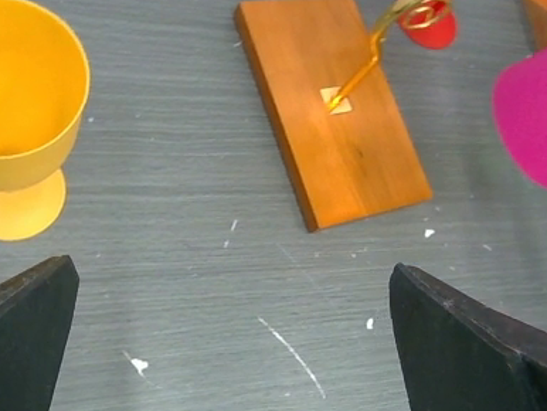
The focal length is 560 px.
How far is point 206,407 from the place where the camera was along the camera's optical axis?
392mm

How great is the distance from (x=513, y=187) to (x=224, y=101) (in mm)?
304

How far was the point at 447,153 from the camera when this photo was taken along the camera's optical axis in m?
0.548

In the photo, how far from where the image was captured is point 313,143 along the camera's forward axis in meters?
0.469

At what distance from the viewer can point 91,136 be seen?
0.419 m

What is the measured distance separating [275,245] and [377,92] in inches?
6.87

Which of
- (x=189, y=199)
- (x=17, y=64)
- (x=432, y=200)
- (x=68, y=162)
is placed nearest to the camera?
(x=17, y=64)

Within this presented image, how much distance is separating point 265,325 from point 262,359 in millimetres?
26

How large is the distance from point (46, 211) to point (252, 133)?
0.592 feet

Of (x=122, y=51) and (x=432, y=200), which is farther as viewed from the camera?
(x=432, y=200)

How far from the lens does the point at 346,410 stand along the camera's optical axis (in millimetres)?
431

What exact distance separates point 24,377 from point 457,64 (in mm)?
567

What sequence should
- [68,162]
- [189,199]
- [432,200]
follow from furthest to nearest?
[432,200] → [189,199] → [68,162]

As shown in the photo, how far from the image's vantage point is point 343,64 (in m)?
0.506

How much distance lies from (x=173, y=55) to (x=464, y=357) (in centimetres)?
41.3

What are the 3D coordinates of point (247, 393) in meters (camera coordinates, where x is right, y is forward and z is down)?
(-0.020, 0.406, 0.138)

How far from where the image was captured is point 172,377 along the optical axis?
0.389m

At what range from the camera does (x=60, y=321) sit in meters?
0.134

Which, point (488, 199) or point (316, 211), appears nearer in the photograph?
point (316, 211)

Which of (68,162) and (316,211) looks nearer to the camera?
(68,162)

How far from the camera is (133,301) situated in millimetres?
395

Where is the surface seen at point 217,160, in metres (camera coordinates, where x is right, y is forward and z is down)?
(-0.046, 0.453, -0.036)

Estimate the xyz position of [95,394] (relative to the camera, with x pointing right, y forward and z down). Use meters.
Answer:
(-0.120, 0.367, 0.128)
